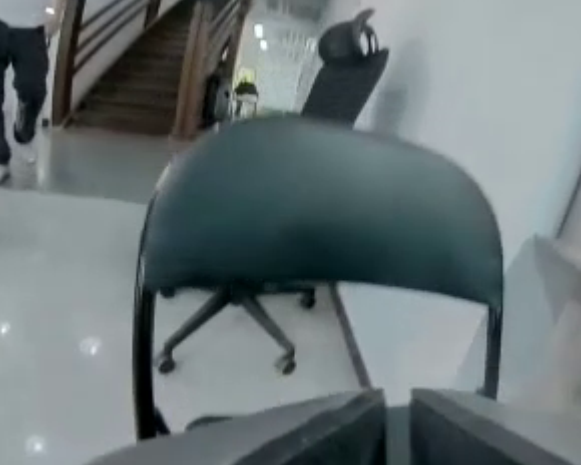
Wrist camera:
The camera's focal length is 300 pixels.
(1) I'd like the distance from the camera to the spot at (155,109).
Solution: Around 3.224 m
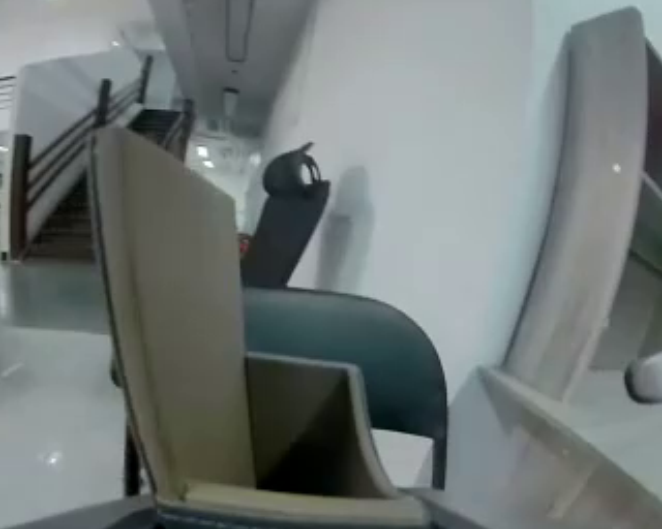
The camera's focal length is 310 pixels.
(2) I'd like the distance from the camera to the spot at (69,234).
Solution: Around 2.807 m
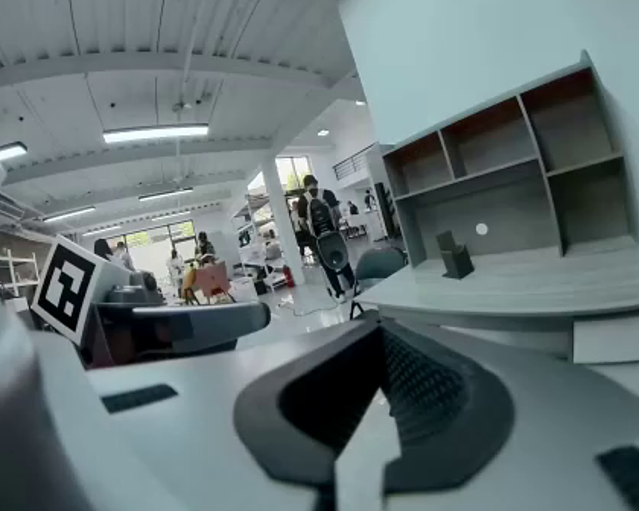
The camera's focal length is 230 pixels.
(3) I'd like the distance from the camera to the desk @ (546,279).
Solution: Around 0.434 m
